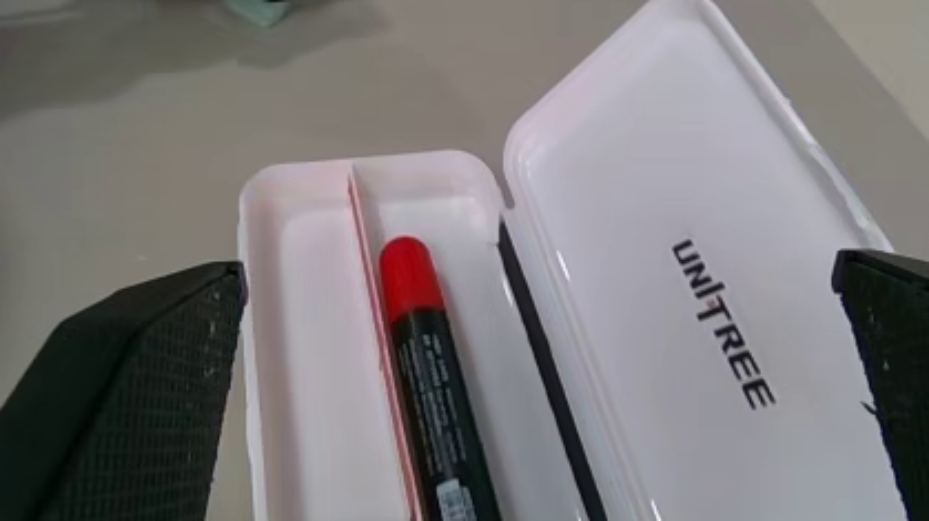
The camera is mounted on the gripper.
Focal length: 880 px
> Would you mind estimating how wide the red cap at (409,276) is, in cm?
Approximately 1.7 cm
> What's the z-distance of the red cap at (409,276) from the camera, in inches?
Approximately 10.7 in
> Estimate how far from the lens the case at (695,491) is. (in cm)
Approximately 21.0 cm
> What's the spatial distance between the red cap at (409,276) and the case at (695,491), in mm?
Approximately 107 mm
